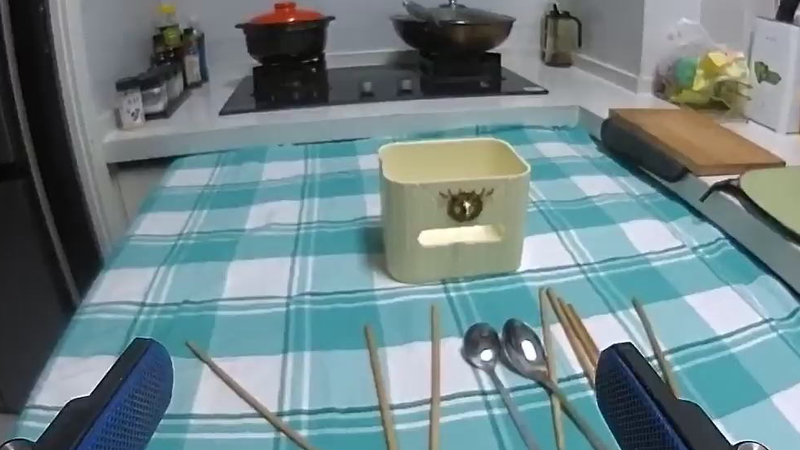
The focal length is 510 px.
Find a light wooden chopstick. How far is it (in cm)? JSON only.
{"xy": [296, 438], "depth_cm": 36.8}
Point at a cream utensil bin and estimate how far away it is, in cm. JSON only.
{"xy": [451, 197], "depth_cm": 52.5}
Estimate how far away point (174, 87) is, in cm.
117.3
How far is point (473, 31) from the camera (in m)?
1.131
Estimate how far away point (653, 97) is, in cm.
109.6
